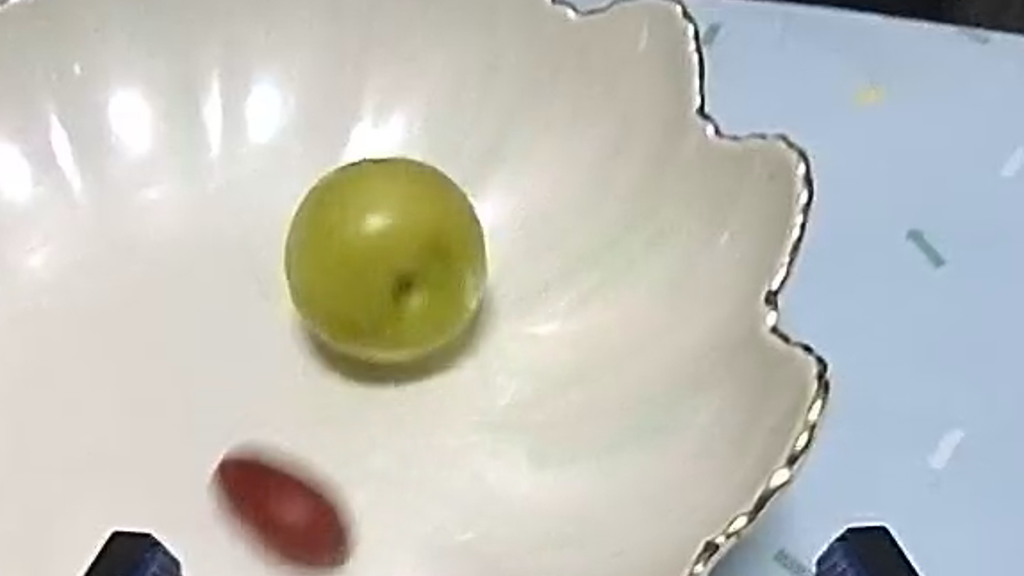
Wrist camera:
Prompt: How far are the glossy reddish-brown oval fruit located at (277, 501) and the green fruit located at (386, 259) from each other? Round it. Answer in a sentence.
Response: The 3D distance between the glossy reddish-brown oval fruit located at (277, 501) and the green fruit located at (386, 259) comes to 6 cm.

Prompt: check: width of the green fruit located at (386, 259) < 2 cm? (yes/no)
Response: no

Prompt: For this image, determine the depth of the glossy reddish-brown oval fruit located at (277, 501). Round it. Answer in a sentence.
Response: The glossy reddish-brown oval fruit located at (277, 501) lies at roughly 24 cm from the camera.

Prompt: How far is the green fruit located at (386, 259) from me, looking through this camera? Round it. Answer in a sentence.
Response: As far as I can tell, the green fruit located at (386, 259) is 25 cm from the camera.

